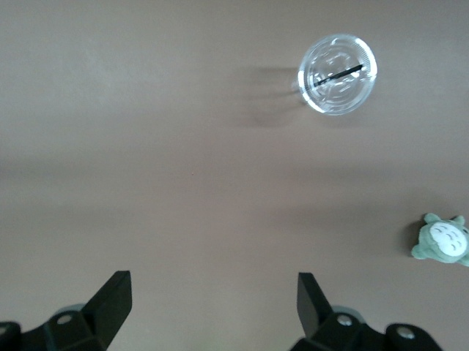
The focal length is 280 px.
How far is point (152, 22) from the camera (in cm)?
47.1
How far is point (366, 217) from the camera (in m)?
0.551
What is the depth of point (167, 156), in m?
0.523
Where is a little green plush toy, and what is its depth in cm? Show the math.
Location: (443, 239)
Endpoints: (439, 261), (445, 220)
Size in pixels = √((445 - 439)² + (261 - 220)²) = 41 px
Real size ≈ 7.4 cm
Depth = focal length · real size / size in pixels = 280 · 7.4 / 41 = 50.5 cm
